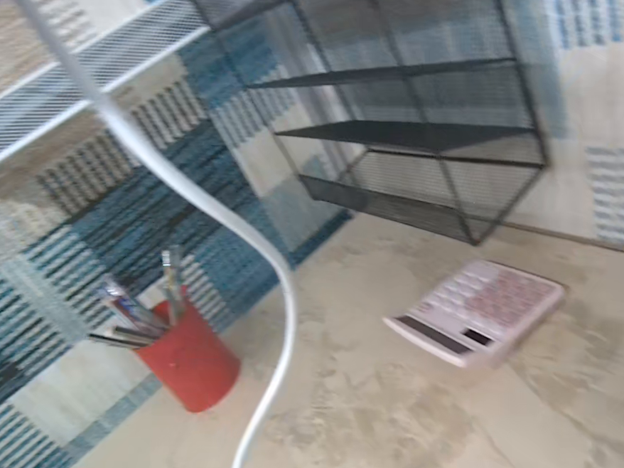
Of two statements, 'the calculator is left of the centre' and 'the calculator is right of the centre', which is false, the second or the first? the first
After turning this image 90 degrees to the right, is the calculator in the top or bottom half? bottom
